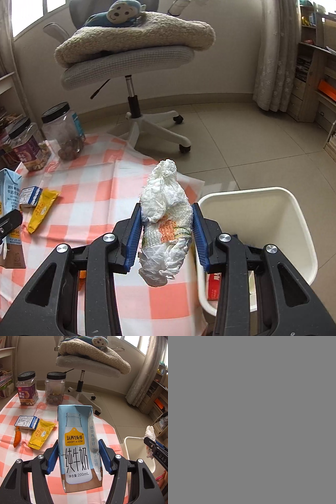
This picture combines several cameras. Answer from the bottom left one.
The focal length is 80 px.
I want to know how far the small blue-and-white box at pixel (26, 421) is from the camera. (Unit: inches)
9.9 in
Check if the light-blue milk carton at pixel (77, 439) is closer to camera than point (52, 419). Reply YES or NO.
YES
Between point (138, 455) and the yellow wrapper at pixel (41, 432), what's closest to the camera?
the yellow wrapper at pixel (41, 432)
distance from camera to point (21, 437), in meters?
0.223 m
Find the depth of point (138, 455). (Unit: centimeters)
40.7 cm
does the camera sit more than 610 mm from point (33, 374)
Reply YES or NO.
NO
